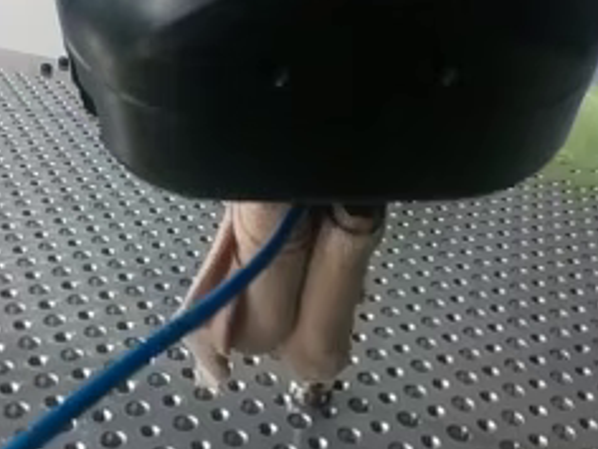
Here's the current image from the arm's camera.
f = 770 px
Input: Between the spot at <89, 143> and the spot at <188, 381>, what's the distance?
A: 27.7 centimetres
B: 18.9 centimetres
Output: A
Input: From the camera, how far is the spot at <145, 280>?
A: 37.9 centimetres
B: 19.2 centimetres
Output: A
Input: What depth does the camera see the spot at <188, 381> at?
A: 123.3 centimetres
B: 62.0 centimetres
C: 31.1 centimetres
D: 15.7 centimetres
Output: C
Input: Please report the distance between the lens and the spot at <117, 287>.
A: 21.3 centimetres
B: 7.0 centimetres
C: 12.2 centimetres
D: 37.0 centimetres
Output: D
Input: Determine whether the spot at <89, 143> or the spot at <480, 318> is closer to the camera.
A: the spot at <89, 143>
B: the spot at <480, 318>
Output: B
